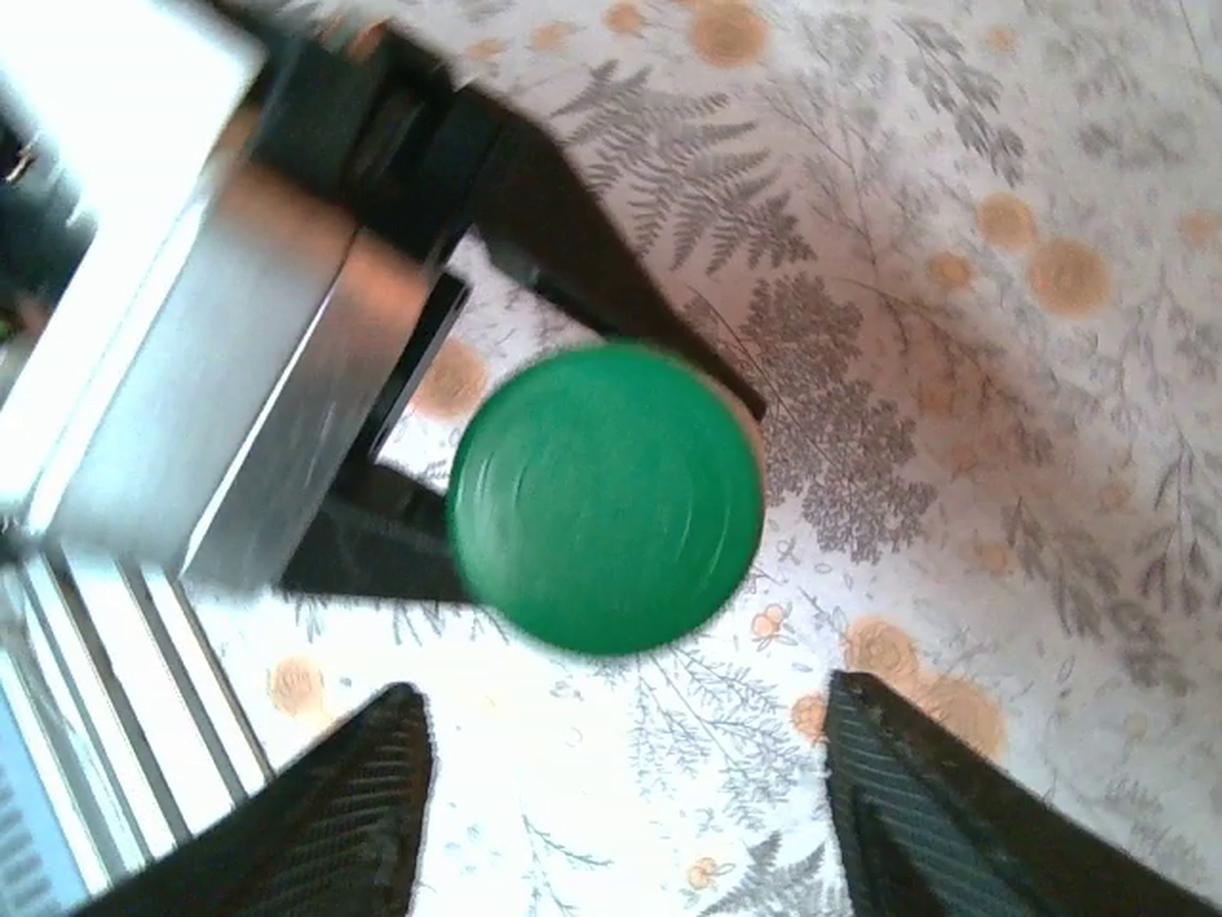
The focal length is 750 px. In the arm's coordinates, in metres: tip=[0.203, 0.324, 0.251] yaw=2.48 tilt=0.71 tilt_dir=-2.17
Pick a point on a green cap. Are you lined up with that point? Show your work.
Green cap: at (608, 499)
Spot straight below the gripper: (655, 668)
Gap right in the image ≈ -0.001 m
Gap up in the image ≈ 0.024 m
Image right, in the arm's axes = (cos(yaw), sin(yaw)) = (cos(2.48), sin(2.48)) = (-0.789, 0.614)
Image up, in the arm's axes = (-sin(yaw), cos(yaw)) = (-0.614, -0.789)
Move = gap right × image right + gap up × image up = -0.001 × (-0.789, 0.614) + 0.024 × (-0.614, -0.789) = (-0.014, -0.020) m
Target = tip + move = (0.203, 0.324) + (-0.014, -0.020) = (0.189, 0.304) m
Distance to move = √((-0.014)² + (-0.020)²) = 0.024 m
Lined up (within 0.02 m)? 0.024 ≥ 0.02, so no
